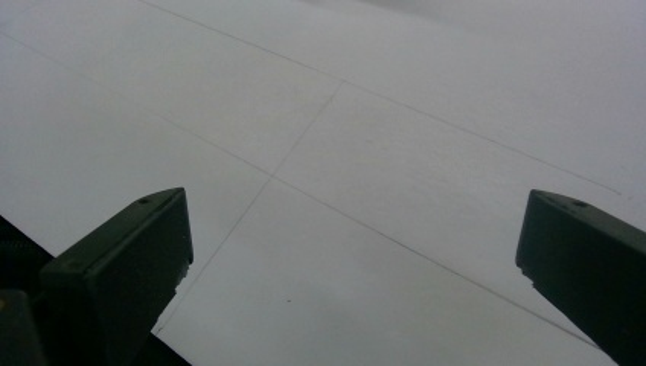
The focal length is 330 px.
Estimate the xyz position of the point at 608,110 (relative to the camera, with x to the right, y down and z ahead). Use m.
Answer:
(0.195, -0.049, 0.224)

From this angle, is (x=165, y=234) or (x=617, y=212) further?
(x=617, y=212)

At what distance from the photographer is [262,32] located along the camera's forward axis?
10.86 inches

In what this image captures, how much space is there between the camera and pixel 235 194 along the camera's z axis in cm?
20.9

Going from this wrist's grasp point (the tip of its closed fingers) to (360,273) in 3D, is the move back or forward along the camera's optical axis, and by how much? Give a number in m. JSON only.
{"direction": "forward", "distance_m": 0.071}

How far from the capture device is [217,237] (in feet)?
0.645

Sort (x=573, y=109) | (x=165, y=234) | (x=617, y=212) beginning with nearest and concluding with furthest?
(x=165, y=234) < (x=617, y=212) < (x=573, y=109)

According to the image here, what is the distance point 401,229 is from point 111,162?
196 millimetres

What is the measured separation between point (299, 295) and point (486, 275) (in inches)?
4.02

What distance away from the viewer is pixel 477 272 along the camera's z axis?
180mm

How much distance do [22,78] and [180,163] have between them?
0.169 meters

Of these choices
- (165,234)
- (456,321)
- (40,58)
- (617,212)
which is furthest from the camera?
(40,58)

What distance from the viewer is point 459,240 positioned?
189 mm

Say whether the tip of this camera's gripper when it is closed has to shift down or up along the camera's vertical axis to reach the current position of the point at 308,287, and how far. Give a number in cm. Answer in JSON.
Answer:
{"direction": "down", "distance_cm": 5.1}

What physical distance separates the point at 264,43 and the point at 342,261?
188mm

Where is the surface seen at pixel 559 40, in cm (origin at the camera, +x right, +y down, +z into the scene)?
(18.5, -11.1, 25.6)

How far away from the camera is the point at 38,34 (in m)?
0.289

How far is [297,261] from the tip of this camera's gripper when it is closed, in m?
0.087

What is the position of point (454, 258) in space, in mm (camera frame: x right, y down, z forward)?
(74, 42, 184)

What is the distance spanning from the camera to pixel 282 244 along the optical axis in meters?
0.193

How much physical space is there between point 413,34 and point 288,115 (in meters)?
0.125

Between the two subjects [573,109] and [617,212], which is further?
[573,109]

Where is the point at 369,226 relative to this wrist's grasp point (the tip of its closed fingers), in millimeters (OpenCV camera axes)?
(19, 19, 83)

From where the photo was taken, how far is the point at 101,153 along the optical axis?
228mm

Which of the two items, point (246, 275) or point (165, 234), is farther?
point (246, 275)

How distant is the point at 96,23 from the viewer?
29.3 cm

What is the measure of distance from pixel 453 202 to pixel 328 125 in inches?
3.75
